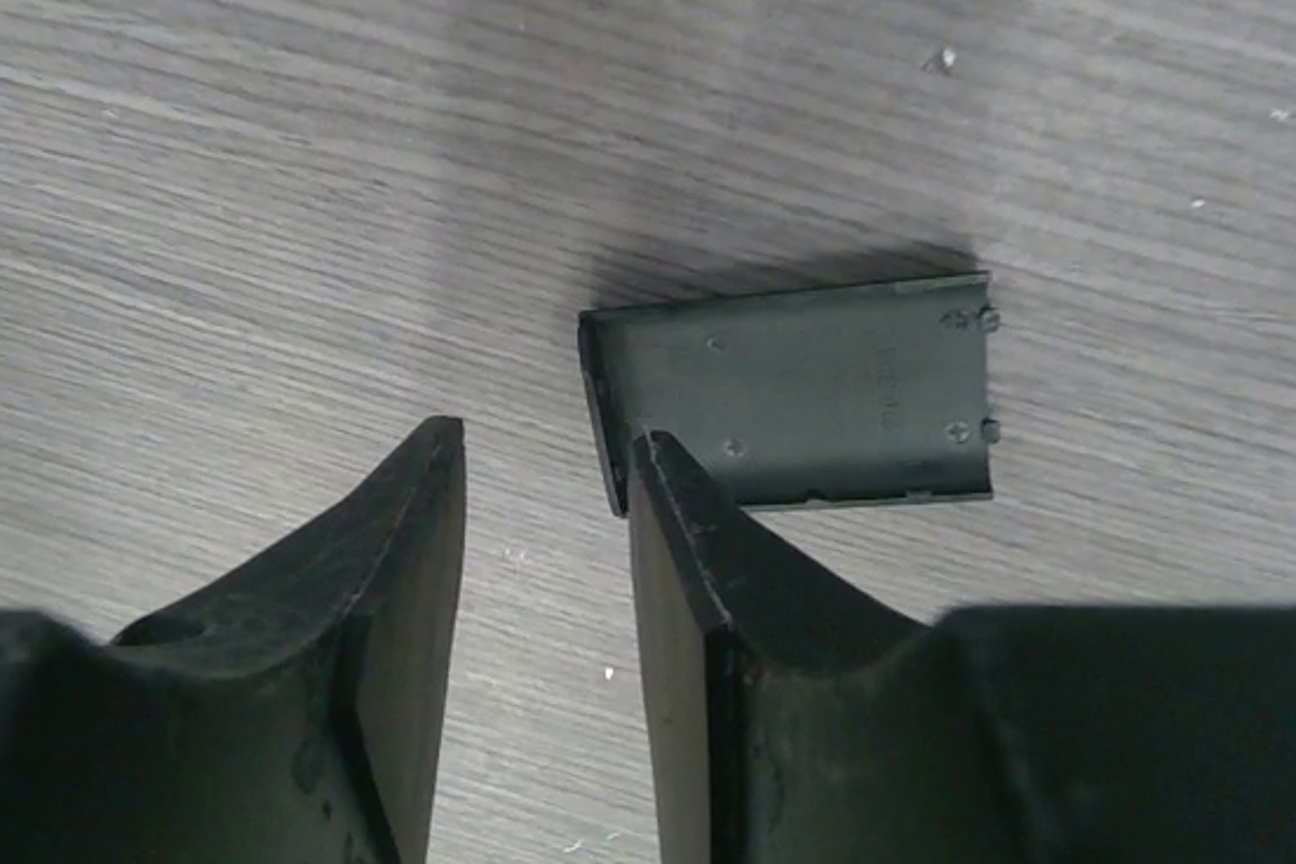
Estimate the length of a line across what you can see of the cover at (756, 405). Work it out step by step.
Actual span ≈ 6.3 cm
Opposite edges: (592, 420), (987, 385)
Span in pixels = sqrt((987 - 592)^2 + (420 - 385)^2) = 397 px
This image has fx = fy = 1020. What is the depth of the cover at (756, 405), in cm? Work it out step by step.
Depth = focal length * actual span / span in pixels = 1020 * 6.3 / 397 = 16.2 cm
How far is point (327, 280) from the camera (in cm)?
17.2
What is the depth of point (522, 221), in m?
0.161
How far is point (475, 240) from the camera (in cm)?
16.4
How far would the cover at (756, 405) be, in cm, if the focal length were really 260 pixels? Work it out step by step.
Depth = focal length * actual span / span in pixels = 260 * 6.3 / 397 = 4.1 cm
